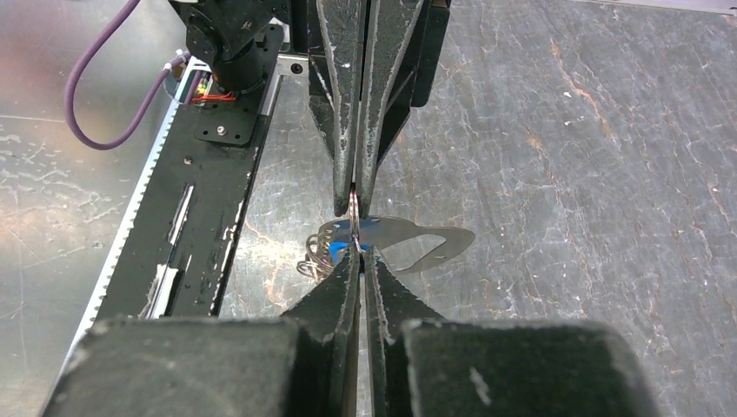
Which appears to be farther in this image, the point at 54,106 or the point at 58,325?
the point at 54,106

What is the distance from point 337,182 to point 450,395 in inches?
4.35

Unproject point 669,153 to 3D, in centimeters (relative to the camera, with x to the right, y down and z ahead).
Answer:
(38.0, -7.1, 46.7)

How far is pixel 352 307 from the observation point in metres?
0.088

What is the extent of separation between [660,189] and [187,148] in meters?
0.573

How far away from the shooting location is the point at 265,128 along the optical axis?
1.539 feet

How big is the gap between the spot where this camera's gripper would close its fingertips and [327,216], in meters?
0.280

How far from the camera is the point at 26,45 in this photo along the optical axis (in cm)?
51.2

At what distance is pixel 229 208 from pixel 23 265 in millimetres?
219

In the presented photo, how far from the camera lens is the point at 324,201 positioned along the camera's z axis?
43.4 centimetres

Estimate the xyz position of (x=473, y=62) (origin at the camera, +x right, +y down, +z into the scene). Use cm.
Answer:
(14.7, -20.3, 51.7)

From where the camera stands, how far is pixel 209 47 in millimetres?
385

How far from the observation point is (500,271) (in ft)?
1.332

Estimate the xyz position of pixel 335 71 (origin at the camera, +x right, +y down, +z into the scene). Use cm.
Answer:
(-1.1, -4.9, 13.3)

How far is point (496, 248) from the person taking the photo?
41.6 cm

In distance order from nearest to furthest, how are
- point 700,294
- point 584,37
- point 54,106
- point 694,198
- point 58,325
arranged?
point 58,325, point 700,294, point 694,198, point 54,106, point 584,37

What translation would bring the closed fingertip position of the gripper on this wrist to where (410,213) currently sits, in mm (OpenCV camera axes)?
(52, -13, 280)

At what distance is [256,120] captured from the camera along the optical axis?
467mm

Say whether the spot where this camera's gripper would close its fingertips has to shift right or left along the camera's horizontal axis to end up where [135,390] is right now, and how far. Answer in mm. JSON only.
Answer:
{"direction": "left", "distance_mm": 17}

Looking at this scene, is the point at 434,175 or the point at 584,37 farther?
the point at 584,37

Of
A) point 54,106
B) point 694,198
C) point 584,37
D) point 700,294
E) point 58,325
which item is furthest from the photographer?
point 584,37

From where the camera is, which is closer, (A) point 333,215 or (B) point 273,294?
(B) point 273,294

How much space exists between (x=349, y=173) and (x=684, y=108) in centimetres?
57.3

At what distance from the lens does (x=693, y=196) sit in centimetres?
44.5

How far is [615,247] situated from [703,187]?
149mm

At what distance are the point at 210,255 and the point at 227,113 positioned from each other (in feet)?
0.587

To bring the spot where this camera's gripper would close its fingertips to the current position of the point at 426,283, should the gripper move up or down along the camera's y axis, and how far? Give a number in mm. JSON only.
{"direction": "down", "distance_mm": 62}
